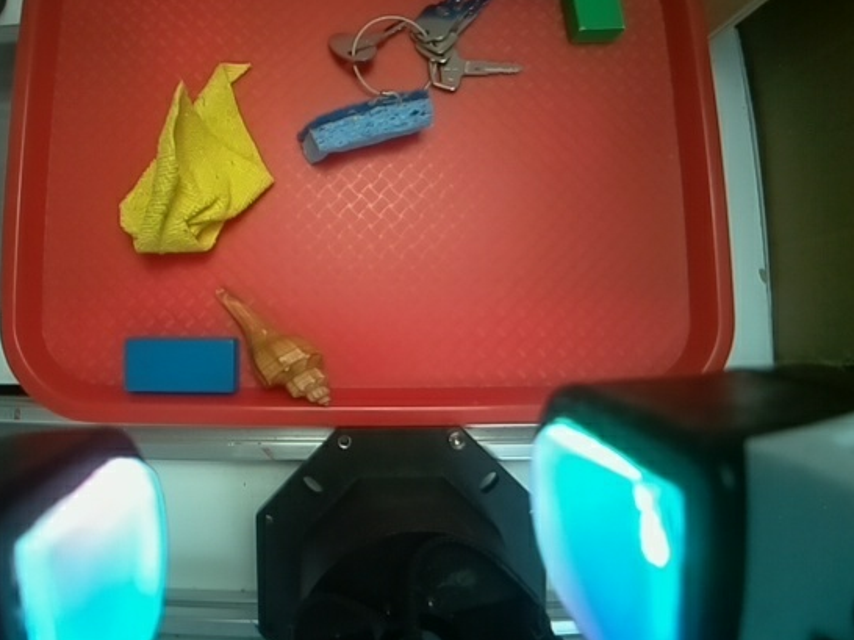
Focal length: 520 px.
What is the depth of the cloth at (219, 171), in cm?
26.9
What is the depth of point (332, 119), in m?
0.277
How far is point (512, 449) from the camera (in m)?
0.282
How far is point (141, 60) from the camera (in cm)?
29.8
